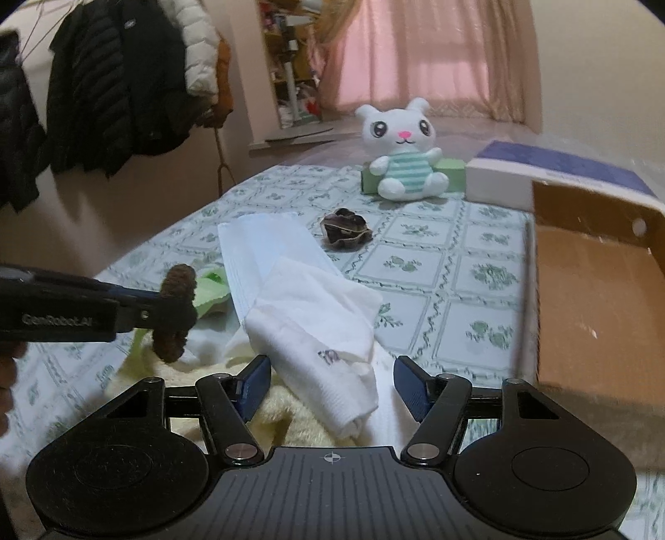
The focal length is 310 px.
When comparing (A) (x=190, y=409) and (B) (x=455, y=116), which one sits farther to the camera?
(B) (x=455, y=116)

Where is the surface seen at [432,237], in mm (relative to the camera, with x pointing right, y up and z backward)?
(127, 62, -372)

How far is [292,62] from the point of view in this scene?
1384 mm

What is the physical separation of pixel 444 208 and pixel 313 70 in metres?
2.022

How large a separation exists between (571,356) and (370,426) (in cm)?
17.2

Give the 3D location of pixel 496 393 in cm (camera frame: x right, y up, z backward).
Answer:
(5.0, -3.3, -8.1)

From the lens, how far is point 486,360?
0.207m

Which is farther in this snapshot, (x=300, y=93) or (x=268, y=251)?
(x=300, y=93)

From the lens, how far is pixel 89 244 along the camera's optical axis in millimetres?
1060

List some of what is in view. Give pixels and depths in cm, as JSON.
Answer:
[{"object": "crumpled white cloth", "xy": [316, 320], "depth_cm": 19.2}, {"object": "green-patterned tablecloth", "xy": [416, 258], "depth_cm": 33.6}, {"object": "dark scrunchie", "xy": [347, 229], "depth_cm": 35.1}]

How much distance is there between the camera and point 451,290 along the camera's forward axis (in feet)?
0.916

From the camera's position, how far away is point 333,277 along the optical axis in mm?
219

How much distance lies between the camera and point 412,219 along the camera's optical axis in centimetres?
42.2

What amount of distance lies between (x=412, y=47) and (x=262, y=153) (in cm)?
118.6

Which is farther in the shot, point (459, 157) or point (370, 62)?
point (370, 62)

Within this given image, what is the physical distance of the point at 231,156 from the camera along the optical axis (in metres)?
1.540

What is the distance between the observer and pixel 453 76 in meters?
1.504

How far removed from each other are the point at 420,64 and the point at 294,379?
2.098 meters
